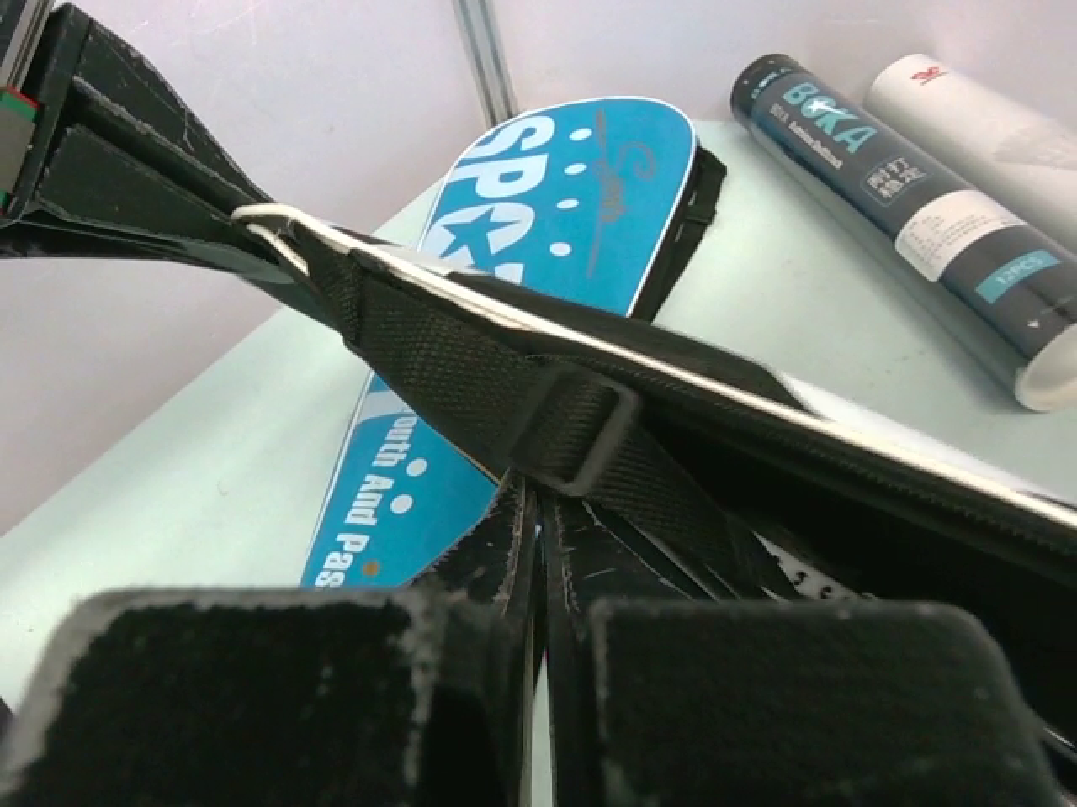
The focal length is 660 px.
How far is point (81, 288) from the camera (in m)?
0.496
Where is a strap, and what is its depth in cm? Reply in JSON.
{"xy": [541, 416], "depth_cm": 12.8}
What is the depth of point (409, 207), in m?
0.660
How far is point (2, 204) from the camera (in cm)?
15.1
